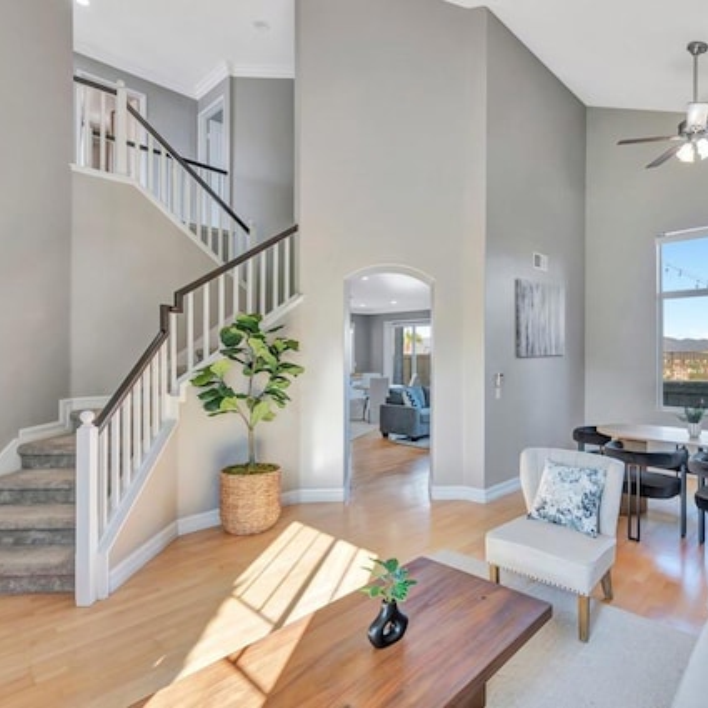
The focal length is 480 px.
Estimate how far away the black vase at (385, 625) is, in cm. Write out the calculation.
Opposite edges: (384, 601), (384, 648)
Actual size ≈ 17.9 cm
Size in the image = 648 - 601 = 47 px
Distance from the camera = focal length * actual size / size in the image = 480 * 17.9 / 47 = 182.8 cm
